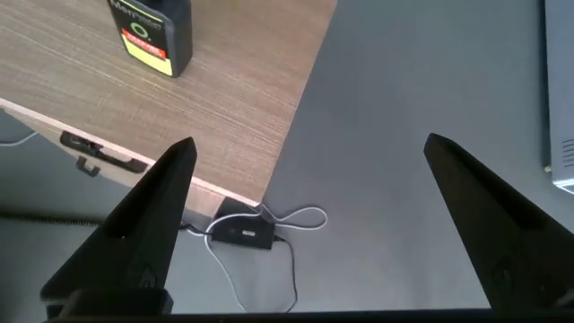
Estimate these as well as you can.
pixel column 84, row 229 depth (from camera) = 34.9 inches
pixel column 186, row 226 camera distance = 38.9 inches
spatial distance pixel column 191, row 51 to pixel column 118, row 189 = 29.2 inches
